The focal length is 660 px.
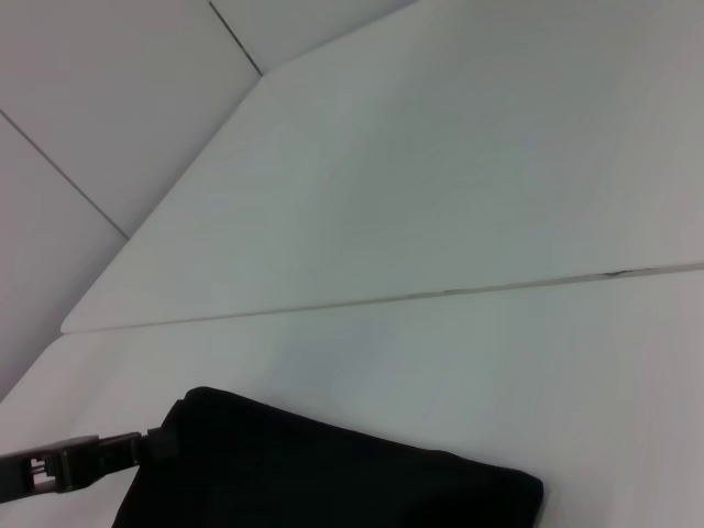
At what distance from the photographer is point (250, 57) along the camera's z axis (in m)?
1.13

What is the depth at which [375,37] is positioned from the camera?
0.95 metres

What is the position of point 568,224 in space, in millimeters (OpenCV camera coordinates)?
(136, -27, 436)

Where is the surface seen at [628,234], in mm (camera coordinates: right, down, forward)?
(161, -18, 401)

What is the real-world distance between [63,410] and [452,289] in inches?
16.86

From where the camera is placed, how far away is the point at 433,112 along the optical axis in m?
0.67

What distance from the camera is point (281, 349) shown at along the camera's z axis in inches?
20.50

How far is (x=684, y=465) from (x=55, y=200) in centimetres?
81.9

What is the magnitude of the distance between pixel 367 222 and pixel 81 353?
1.217 feet

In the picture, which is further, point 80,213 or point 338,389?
point 80,213

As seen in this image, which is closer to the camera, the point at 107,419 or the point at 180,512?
the point at 180,512

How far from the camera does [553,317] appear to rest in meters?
0.39

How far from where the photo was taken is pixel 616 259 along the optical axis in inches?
15.43

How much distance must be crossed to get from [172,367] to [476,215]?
0.30 metres

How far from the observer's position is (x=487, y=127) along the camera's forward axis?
59.0 centimetres

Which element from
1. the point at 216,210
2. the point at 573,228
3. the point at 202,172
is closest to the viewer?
the point at 573,228

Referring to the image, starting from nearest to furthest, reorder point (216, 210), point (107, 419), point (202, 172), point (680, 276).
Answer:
point (680, 276) < point (107, 419) < point (216, 210) < point (202, 172)

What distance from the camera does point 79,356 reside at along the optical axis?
2.405 ft

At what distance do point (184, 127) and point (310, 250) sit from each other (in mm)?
521

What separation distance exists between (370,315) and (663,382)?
0.710 ft

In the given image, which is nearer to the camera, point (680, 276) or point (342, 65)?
point (680, 276)

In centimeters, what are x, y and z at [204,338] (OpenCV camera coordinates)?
(-13.9, 6.6, 60.2)

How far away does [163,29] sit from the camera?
3.317 feet
